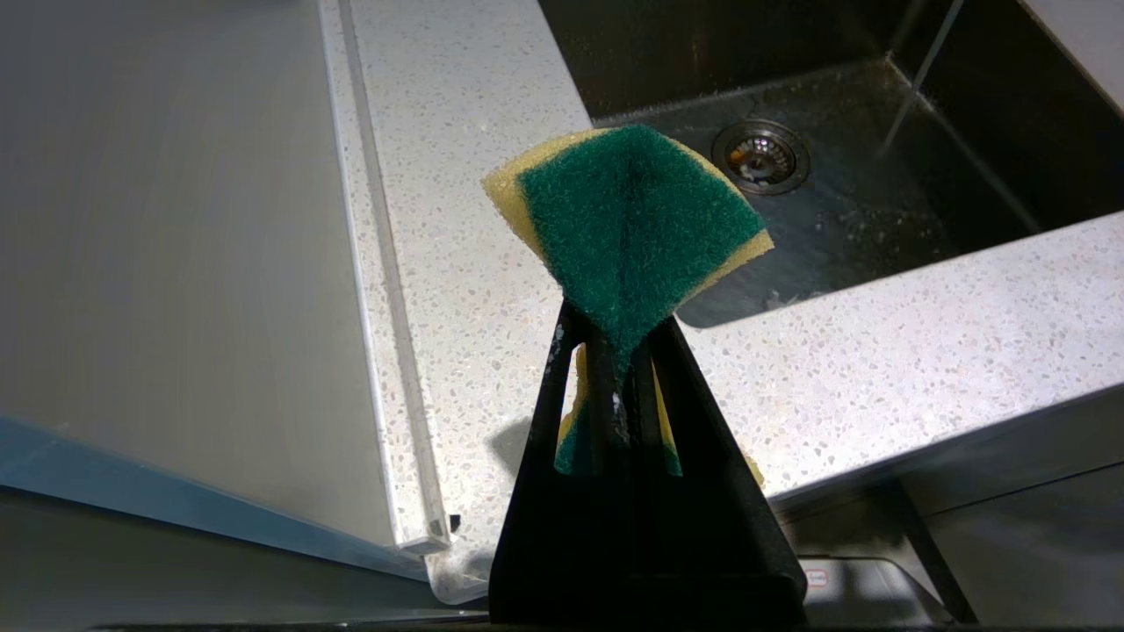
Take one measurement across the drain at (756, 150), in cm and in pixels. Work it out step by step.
Physical span ~ 11.1 cm
Edge pixels: (733, 125), (792, 188)
Span in the image = sqrt((792 - 733)**2 + (188 - 125)**2) = 86 px
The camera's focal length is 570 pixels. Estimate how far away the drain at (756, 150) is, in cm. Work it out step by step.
Distance = focal length * physical span / span in the image = 570 * 11.1 / 86 = 73.6 cm
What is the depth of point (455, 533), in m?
0.29
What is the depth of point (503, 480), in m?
0.30
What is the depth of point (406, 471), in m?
0.29
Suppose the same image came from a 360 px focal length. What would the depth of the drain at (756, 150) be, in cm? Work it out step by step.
Distance = focal length * physical span / span in the image = 360 * 11.1 / 86 = 46.5 cm
